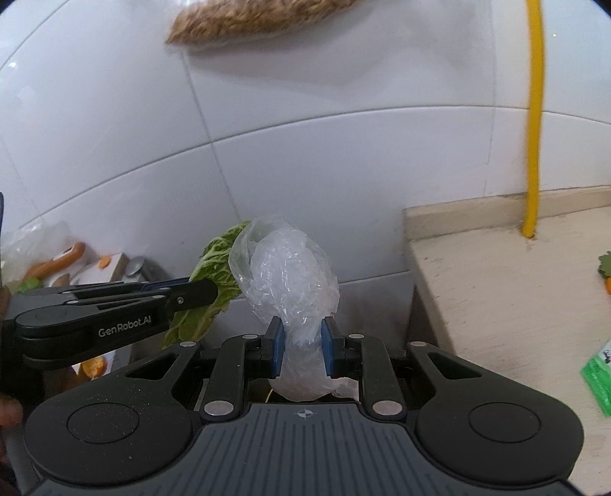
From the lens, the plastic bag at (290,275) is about 6 inches away.
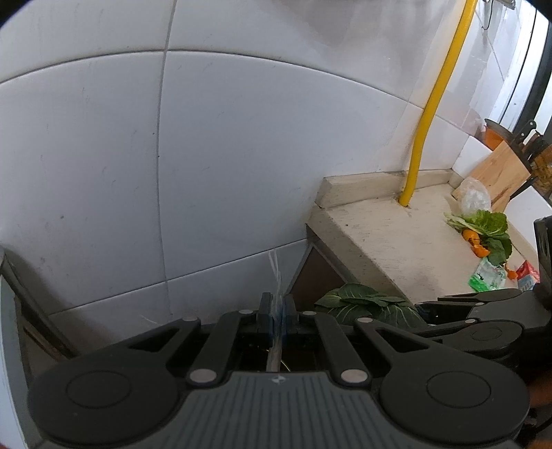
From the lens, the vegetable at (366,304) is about 7 inches away.
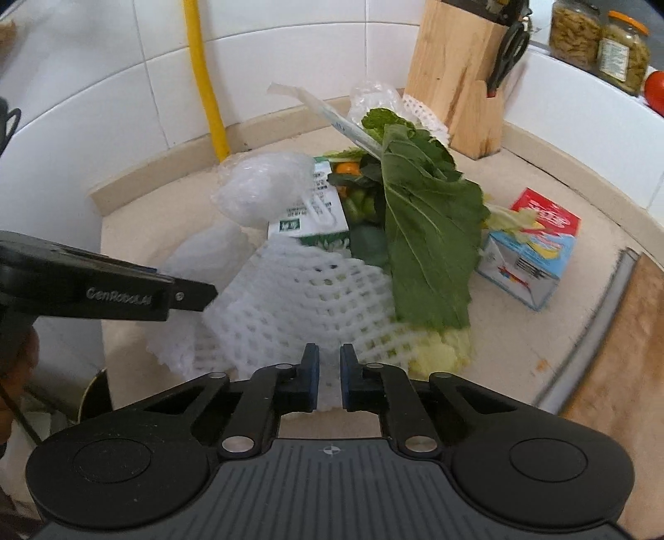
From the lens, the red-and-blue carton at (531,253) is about 7 inches away.
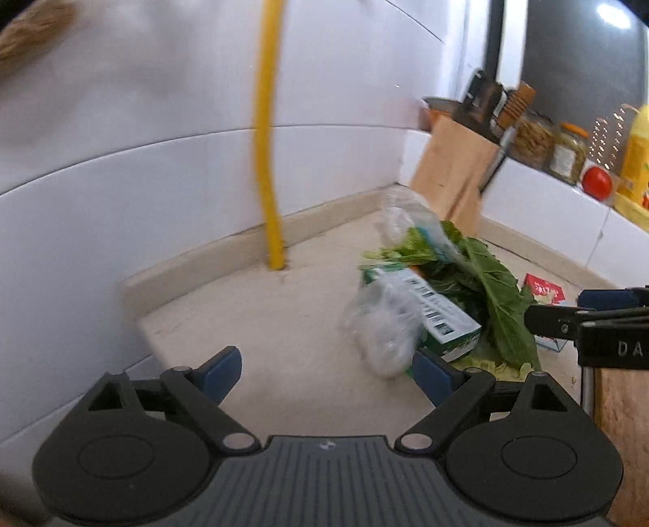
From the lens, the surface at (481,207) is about 19 inches away.
